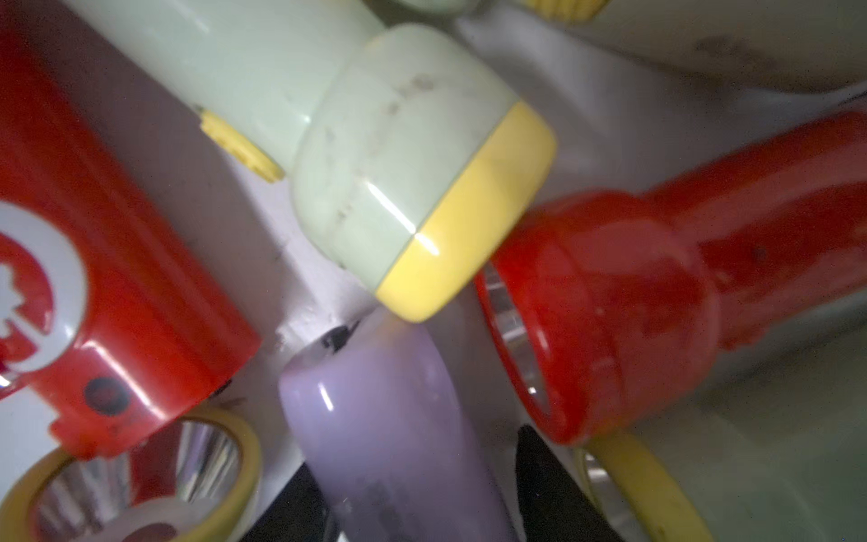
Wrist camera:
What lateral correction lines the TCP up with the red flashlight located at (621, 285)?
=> Looks like 1.2 inches to the right.
